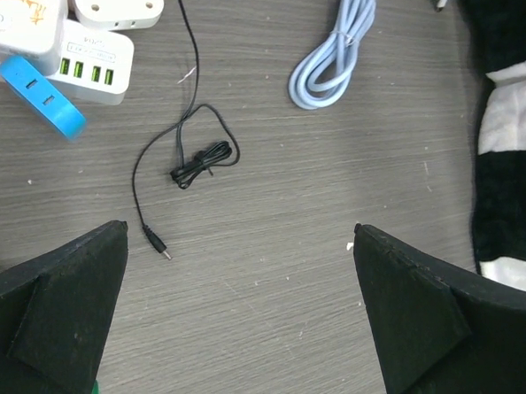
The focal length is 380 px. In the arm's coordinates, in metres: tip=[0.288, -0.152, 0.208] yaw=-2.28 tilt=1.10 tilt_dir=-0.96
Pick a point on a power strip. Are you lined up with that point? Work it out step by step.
Power strip: at (101, 49)
Going straight down, the gripper lands at: (142, 239)
Error right in the image ≈ -0.047 m
Error up in the image ≈ 0.142 m
Image right, in the arm's axes = (cos(yaw), sin(yaw)) = (cos(-2.28), sin(-2.28)) = (-0.651, -0.759)
Image up, in the arm's axes = (-sin(yaw), cos(yaw)) = (0.759, -0.651)
Move = error right × image right + error up × image up = -0.047 × (-0.651, -0.759) + 0.142 × (0.759, -0.651) = (0.138, -0.057) m
Goal = tip + move = (0.288, -0.152) + (0.138, -0.057) = (0.426, -0.209) m
Length of the move = √(0.138² + (-0.057)²) = 0.149 m
Lined up (within 0.02 m)? 0.149 ≥ 0.02, so no
